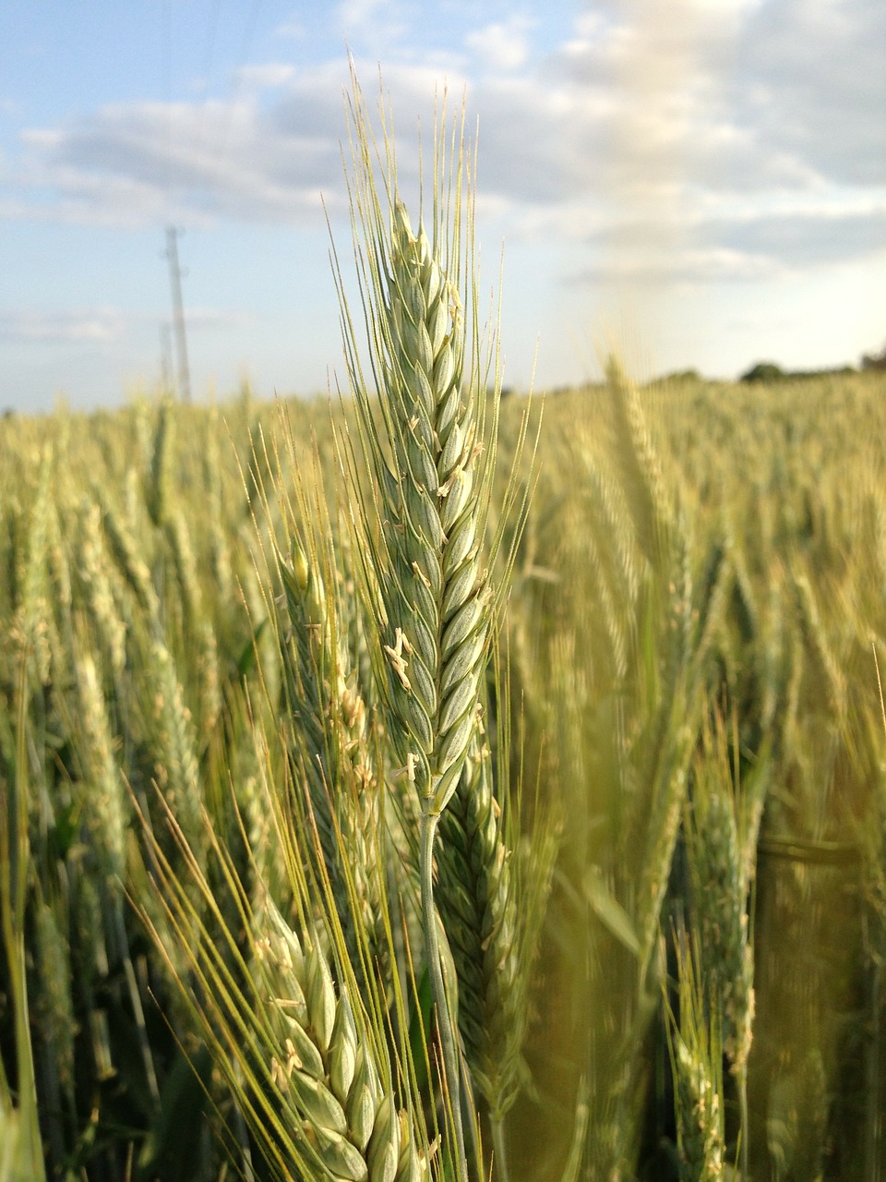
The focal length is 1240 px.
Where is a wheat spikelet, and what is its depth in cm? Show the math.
Position in the image: (425, 490)
Opposite edges: (358, 108), (438, 813)
Span in the image = sqrt((438 - 358)**2 + (813 - 108)**2) = 710 px
Physical span ~ 12.5 cm
Depth = focal length * physical span / span in the image = 1240 * 12.5 / 710 = 21.8 cm
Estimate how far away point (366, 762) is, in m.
0.237
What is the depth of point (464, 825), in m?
0.242
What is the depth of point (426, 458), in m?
0.218
